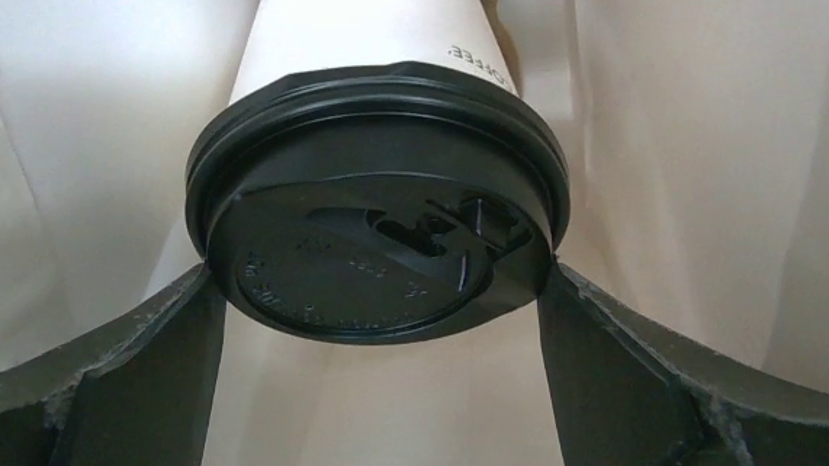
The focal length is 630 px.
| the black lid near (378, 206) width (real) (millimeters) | 81 |
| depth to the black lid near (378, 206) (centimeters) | 12.2 |
